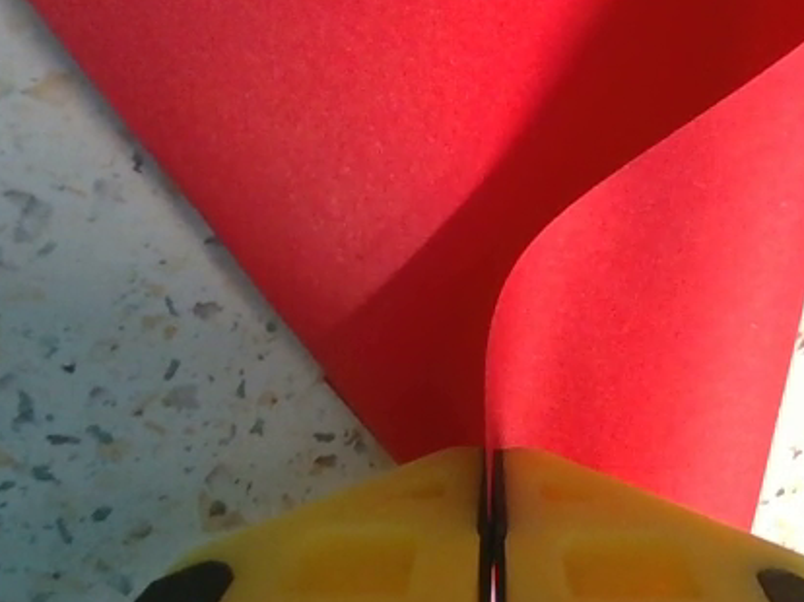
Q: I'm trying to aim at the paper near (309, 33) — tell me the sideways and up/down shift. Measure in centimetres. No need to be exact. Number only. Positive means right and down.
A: [-2, -5]
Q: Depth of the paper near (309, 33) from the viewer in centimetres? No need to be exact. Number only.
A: 8
